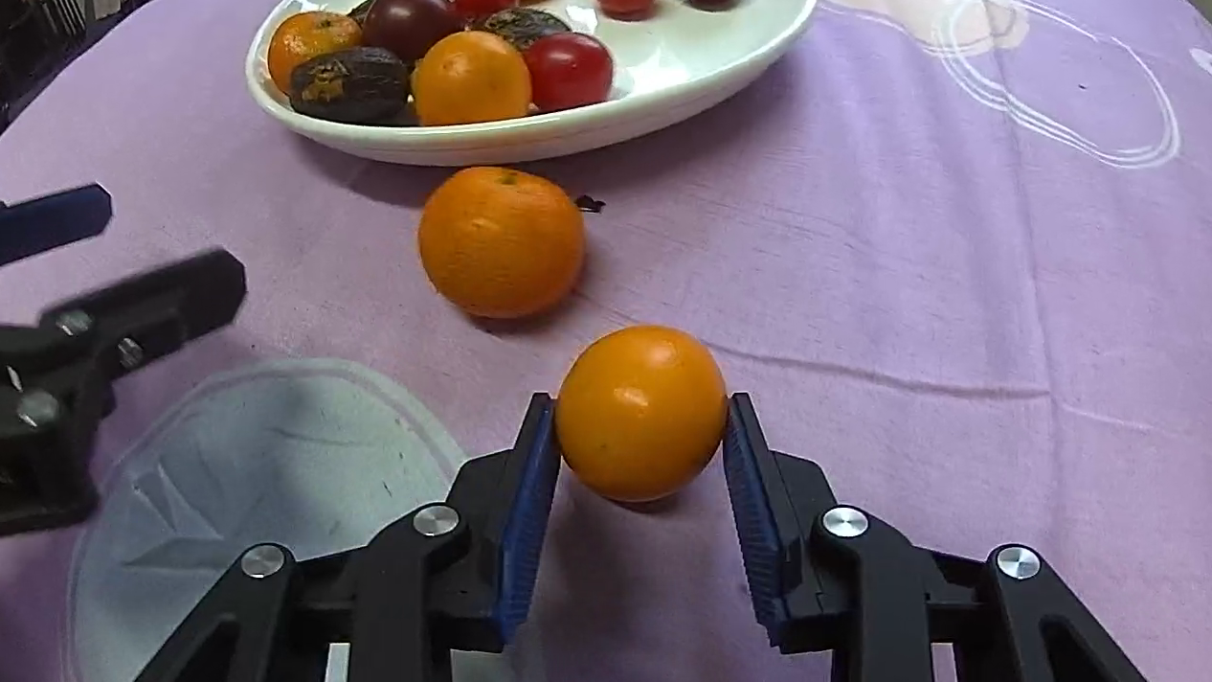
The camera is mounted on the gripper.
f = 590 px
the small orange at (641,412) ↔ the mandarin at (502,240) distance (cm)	6
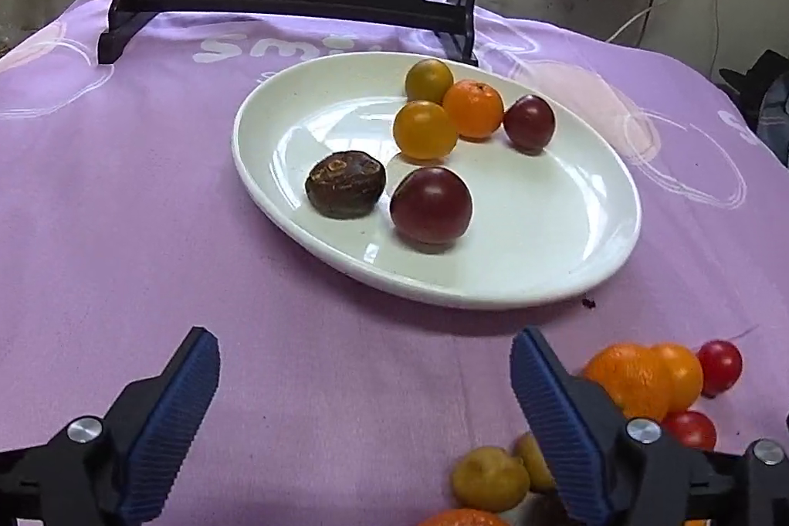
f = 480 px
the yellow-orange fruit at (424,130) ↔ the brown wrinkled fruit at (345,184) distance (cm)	7
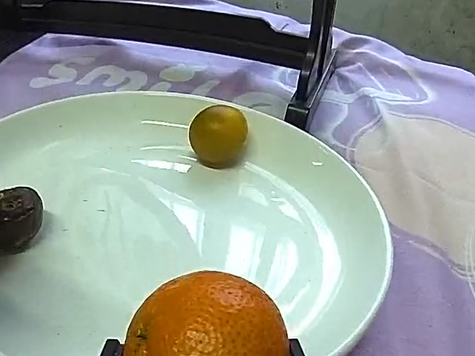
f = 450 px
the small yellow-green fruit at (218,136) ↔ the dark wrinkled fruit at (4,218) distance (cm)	14
